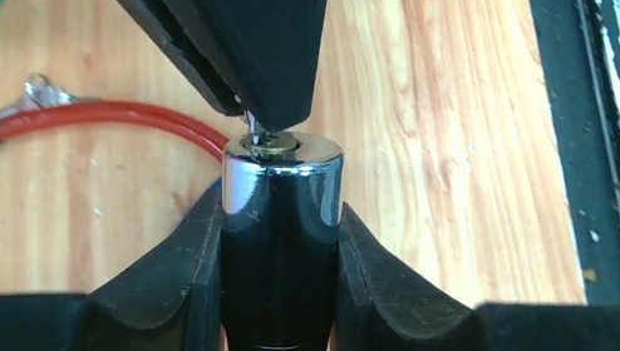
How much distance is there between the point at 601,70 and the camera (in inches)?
11.49

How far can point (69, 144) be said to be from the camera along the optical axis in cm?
31.6

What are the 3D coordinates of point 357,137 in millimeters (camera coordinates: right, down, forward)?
(25, -21, 298)

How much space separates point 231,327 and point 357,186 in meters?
0.187

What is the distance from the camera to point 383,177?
294mm

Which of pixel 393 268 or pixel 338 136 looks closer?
pixel 393 268

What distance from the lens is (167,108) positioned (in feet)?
1.024

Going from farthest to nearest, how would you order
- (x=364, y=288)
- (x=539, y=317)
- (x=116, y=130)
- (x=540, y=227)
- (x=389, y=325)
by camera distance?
(x=116, y=130)
(x=540, y=227)
(x=364, y=288)
(x=389, y=325)
(x=539, y=317)

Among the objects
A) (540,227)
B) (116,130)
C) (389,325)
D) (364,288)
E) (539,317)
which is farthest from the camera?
(116,130)

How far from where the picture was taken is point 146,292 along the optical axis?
82 mm

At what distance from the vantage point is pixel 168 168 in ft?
1.010

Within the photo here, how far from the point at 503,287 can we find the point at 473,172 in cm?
6.0

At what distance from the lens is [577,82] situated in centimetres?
29.4

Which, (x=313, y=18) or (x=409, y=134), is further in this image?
(x=409, y=134)

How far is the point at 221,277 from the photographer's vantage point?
0.355ft

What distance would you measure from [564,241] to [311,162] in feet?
0.730

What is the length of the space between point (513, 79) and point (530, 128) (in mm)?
28

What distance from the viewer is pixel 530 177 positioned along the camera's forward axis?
285 millimetres

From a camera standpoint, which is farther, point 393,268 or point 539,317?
point 393,268

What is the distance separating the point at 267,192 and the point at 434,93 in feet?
0.710

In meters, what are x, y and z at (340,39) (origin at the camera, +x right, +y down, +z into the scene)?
(0.017, -0.078, 0.307)

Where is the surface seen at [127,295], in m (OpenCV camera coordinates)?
(-0.027, 0.018, 0.081)

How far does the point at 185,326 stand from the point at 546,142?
26.0 cm
